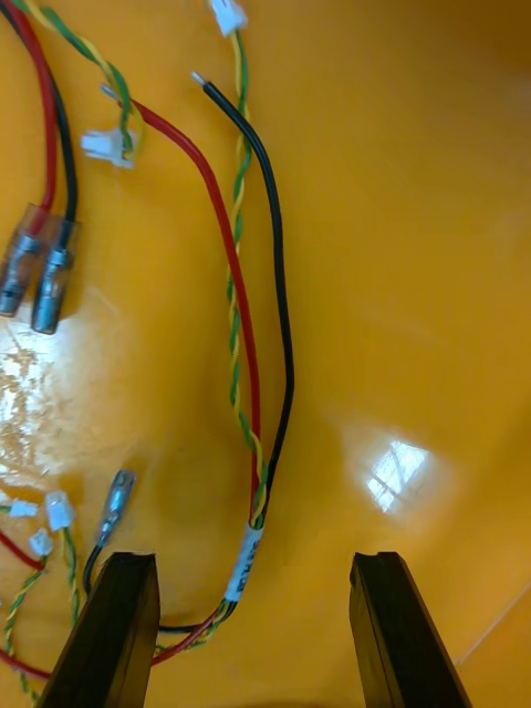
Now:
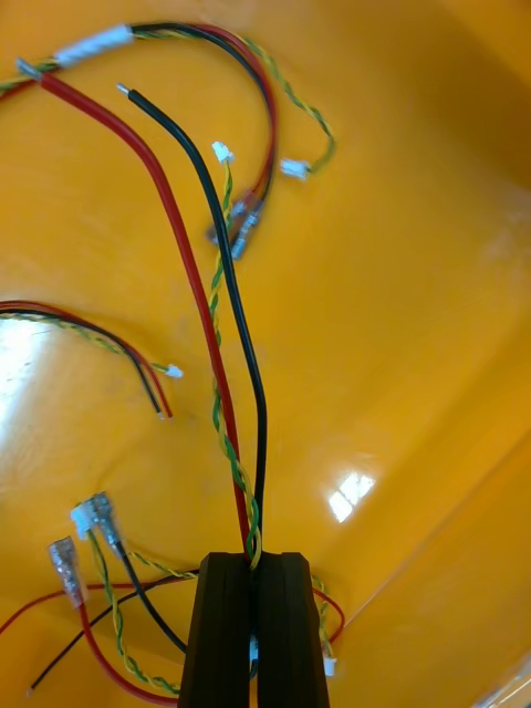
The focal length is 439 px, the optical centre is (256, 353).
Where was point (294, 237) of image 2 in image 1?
[149, 268]
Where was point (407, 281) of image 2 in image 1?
[371, 302]
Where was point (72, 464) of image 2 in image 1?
out of view
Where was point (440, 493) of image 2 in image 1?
[486, 591]
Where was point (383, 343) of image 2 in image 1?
[350, 407]
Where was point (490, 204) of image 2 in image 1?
[502, 133]
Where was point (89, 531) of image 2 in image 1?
out of view
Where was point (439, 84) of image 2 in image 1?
out of view
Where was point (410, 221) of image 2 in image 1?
[355, 198]
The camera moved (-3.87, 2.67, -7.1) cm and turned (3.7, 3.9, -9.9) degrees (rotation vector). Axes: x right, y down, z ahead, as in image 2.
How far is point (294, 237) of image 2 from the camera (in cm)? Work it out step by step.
Same point in image 1: (149, 268)
Lens distortion: small
With the camera's turn undone = (149, 268) rotated by (-3.7, -3.9, 9.9) degrees = (132, 276)
Parallax in x = 132 - 294 = -162 px
Pixels from centre = 132 - 256 = -124 px
Depth = (focal length × move right - pixels from centre × move ahead) / parallax = (439 × (-3.87) - (-124) × (-7.1)) / (-162) = (-1698.93 - 880.4) / (-162) = -2579.33 / (-162) = 15.9 cm
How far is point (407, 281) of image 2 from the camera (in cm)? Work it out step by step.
Same point in image 1: (371, 302)
Lens distortion: small
With the camera's turn undone = (371, 302) rotated by (-3.7, -3.9, 9.9) degrees = (344, 349)
Parallax in y = 349 - 281 = 68 px
Pixels from centre = 349 - 353 = -4 px
Depth = (focal length × move down - pixels from centre × move ahead) / parallax = (439 × 2.67 - (-4) × (-7.1)) / 68 = (1172.13 - 28.4) / 68 = 1143.73 / 68 = 16.8 cm
